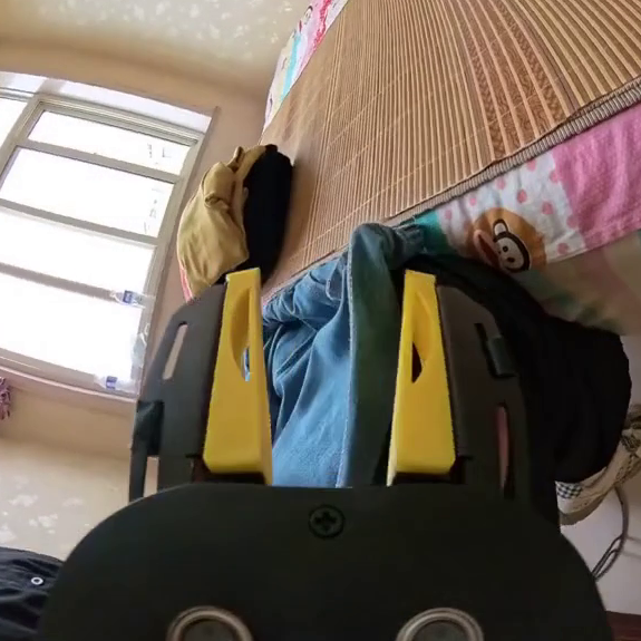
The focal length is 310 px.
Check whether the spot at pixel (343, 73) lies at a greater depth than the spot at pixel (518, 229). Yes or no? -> Yes.
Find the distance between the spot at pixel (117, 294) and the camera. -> ~61.6 inches.
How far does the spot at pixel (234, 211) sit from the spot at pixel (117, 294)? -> ~54.8 inches.
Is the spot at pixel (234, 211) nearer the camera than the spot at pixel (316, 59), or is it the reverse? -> The spot at pixel (234, 211).
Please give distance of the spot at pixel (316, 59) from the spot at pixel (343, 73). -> ~15.4 inches.
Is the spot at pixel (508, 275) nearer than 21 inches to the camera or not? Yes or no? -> Yes.
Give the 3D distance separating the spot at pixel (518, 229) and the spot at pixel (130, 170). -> ~88.1 inches.
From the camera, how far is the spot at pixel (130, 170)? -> ~66.2 inches.
